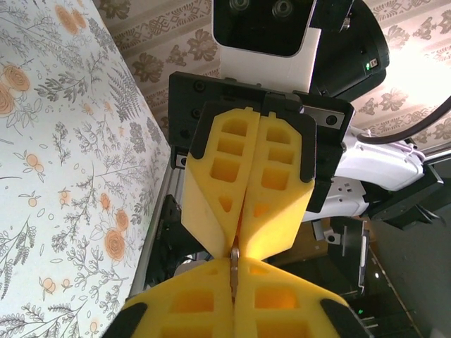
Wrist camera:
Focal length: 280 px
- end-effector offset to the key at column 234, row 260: Right 0 mm / up 9 mm / back 4 mm.
